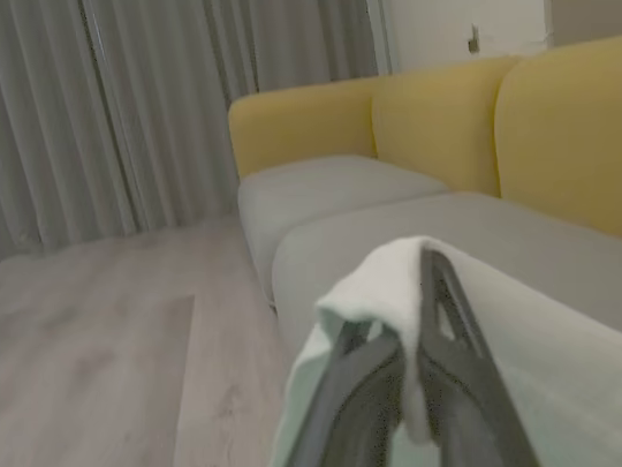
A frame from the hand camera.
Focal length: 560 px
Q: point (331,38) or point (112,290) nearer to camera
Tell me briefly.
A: Of point (112,290) and point (331,38), the one nearer the lens is point (112,290).
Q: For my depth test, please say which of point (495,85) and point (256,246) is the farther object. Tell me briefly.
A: As for point (495,85) and point (256,246), the farther away is point (256,246).
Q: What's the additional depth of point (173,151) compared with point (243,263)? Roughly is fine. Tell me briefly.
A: Point (173,151) is more remote from the camera than point (243,263) by 1.0 meters.
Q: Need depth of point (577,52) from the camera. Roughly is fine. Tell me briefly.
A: In this image, the depth of point (577,52) is roughly 1.1 meters.
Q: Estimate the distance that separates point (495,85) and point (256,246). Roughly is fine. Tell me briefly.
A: The segment joining point (495,85) and point (256,246) has a length of 0.8 meters.
